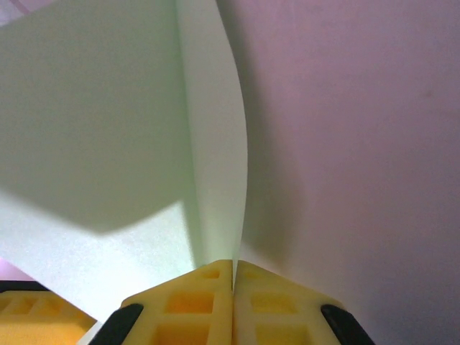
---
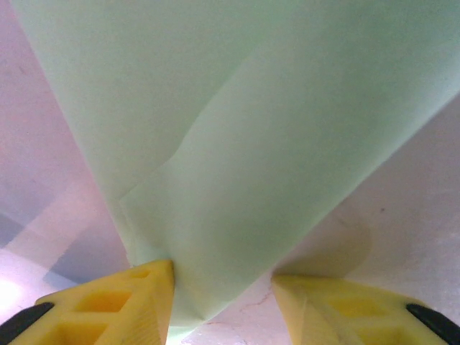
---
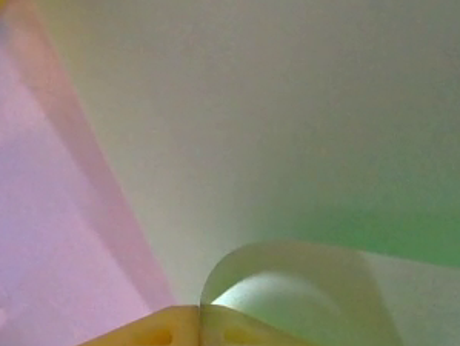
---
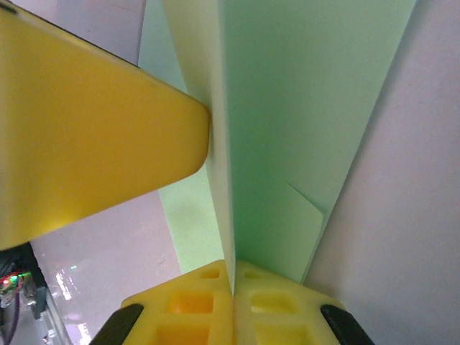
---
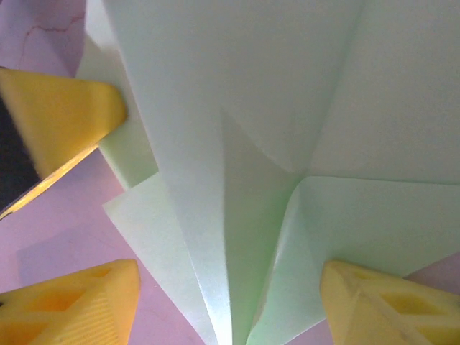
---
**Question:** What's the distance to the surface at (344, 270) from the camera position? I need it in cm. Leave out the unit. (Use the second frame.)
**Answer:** 6.8

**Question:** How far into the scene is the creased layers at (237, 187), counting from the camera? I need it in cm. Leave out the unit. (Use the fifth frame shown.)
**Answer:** 10.1

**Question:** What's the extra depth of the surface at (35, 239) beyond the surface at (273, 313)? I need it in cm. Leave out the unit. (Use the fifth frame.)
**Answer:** 11.4

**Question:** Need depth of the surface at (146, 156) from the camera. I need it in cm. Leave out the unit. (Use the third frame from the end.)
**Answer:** 10.1

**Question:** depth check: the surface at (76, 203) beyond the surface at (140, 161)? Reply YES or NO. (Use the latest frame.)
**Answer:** YES

